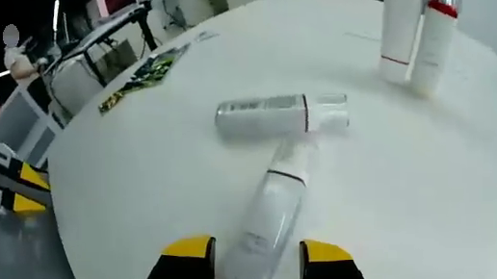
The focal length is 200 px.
What's your best estimate of how long the bottle @ [294, 114] is? -> Roughly 118 millimeters.
How far is the bottle @ [294, 114] located from the white tube @ [247, 268]? -> Looks like 122 millimeters.
Identify whichever of the bottle @ [294, 114] and the white tube @ [247, 268] lies farther from the camera. -> The bottle is farther.
From this photo, how wide is the bottle @ [294, 114]? -> 33 millimeters or so.
